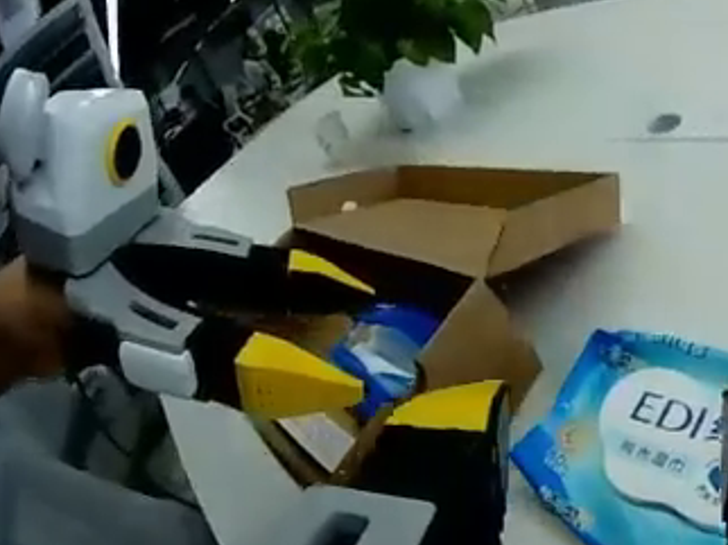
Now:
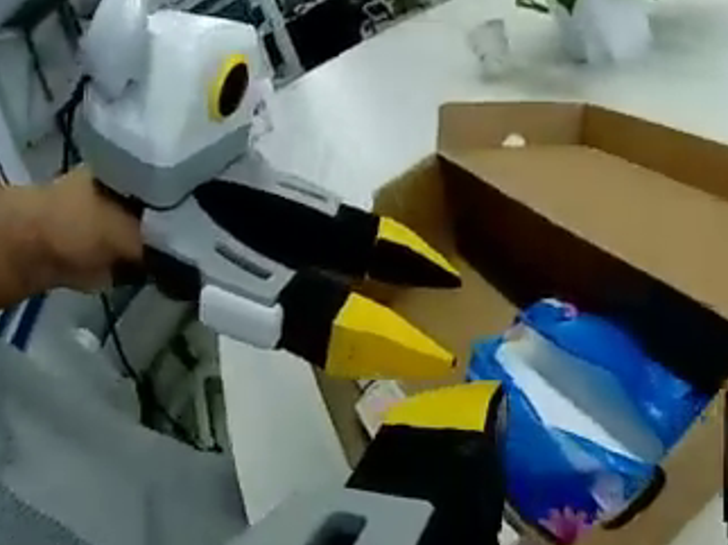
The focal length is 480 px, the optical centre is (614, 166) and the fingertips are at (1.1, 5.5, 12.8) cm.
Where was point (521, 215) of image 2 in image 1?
[362, 254]
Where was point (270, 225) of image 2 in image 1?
[182, 276]
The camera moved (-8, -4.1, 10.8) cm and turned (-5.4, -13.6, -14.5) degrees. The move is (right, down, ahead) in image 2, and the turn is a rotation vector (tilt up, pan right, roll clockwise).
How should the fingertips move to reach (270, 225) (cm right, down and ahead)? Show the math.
In image 1: (182, 276)
Lens distortion: too large to triangulate
Estimated depth: about 16.9 cm
Right of the camera: about -15.0 cm
Down from the camera: about 2.6 cm
From the fingertips = (right, down, depth) - fingertips = (-15.0, 2.6, 16.9) - (1.1, 5.5, 12.8) = (-16.1, -2.9, 4.1) cm
Would the fingertips close on that exact spot? no
